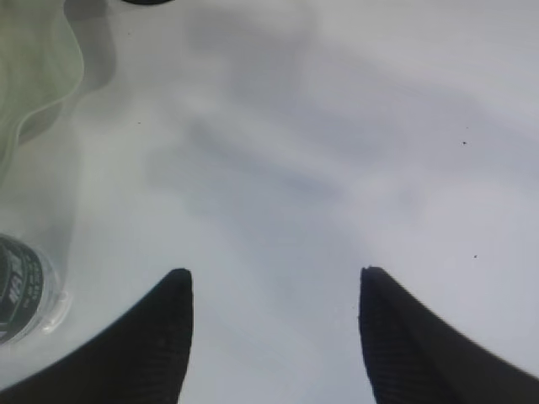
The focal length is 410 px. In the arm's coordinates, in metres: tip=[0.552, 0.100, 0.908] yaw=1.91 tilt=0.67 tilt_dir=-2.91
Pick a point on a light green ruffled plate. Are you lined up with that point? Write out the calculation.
Light green ruffled plate: pixel (42, 67)
Going straight down, the gripper lands at: (254, 307)
Gap right in the image ≈ -0.147 m
Gap up in the image ≈ 0.152 m
Image right, in the arm's axes = (cos(yaw), sin(yaw)) = (cos(1.91), sin(1.91)) = (-0.333, 0.943)
Image up, in the arm's axes = (-sin(yaw), cos(yaw)) = (-0.943, -0.333)
Move = gap right × image right + gap up × image up = -0.147 × (-0.333, 0.943) + 0.152 × (-0.943, -0.333) = (-0.094, -0.189) m
Goal = tip + move = (0.552, 0.100) + (-0.094, -0.189) = (0.458, -0.089) m
Distance to move = √((-0.094)² + (-0.189)²) = 0.211 m
Lined up (within 0.02 m)? 0.211 ≥ 0.02, so no
